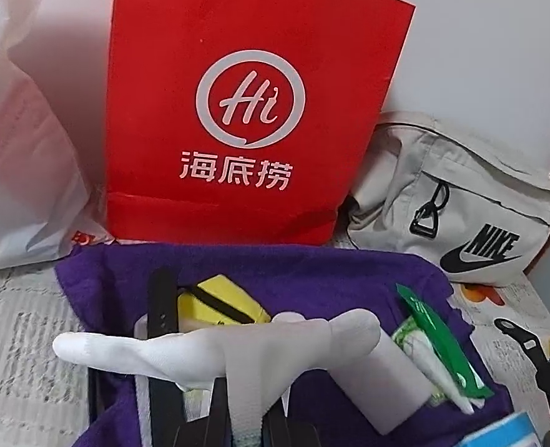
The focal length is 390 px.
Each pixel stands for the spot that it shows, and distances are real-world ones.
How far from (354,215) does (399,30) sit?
0.23 m

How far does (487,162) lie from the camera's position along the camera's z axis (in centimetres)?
38.5

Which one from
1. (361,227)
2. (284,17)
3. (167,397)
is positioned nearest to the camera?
(167,397)

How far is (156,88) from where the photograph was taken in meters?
0.27

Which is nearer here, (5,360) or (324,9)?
(5,360)

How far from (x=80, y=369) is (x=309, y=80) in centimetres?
27.8

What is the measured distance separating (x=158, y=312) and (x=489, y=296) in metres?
0.43

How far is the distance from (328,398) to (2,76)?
1.074 feet

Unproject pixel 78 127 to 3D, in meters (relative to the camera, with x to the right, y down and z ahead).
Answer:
(-0.193, -0.104, 0.343)

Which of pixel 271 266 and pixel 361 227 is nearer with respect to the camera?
pixel 271 266

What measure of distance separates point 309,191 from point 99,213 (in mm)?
200

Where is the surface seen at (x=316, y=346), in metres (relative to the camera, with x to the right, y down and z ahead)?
(0.015, 0.042, 0.127)

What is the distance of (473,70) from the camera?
44.4 centimetres

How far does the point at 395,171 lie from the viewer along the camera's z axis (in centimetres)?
38.5

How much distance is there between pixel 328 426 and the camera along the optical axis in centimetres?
25.2

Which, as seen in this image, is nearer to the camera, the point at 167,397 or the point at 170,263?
the point at 167,397

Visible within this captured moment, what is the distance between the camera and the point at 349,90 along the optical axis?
0.30 metres

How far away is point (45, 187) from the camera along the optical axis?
266 mm

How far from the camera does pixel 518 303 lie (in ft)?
1.59

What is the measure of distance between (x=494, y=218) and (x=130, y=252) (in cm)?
39.2

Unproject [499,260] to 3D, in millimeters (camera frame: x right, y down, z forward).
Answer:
(292, 36, 435)

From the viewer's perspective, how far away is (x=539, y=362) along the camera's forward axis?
0.628 feet

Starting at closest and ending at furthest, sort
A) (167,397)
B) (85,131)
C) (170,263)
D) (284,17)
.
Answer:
(167,397) → (284,17) → (170,263) → (85,131)
